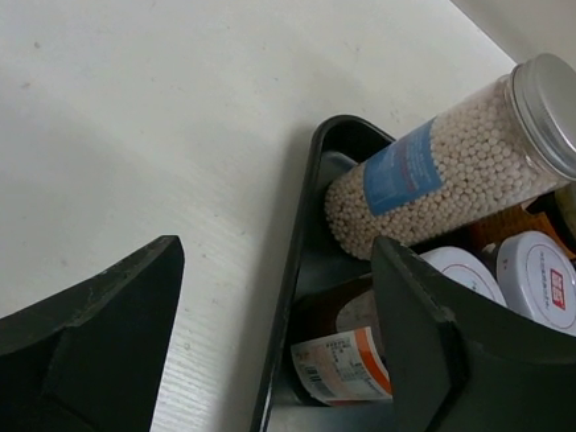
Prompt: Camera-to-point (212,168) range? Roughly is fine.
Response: 29 cm

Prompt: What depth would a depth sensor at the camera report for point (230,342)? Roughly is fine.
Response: 26 cm

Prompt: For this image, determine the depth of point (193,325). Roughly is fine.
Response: 25 cm

